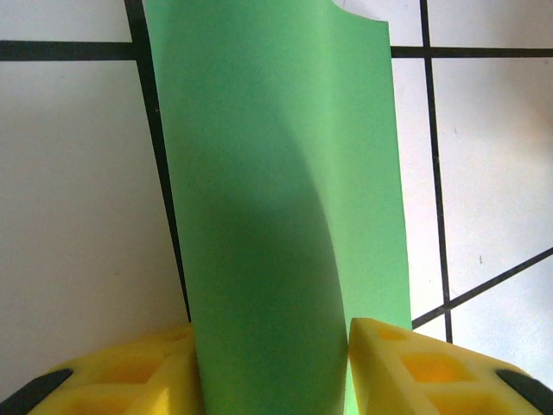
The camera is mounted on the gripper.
Camera-to-surface at (x=248, y=172) range? Measure in centimetres. Leave out the unit. 5.6
What's the camera's distance to the surface at (x=527, y=211)? Measure in centimetres. Leave out the unit. 16.5
In this picture, how far from the camera is the surface at (x=15, y=226)? Measure in centimetres. Leave out the unit. 7.0
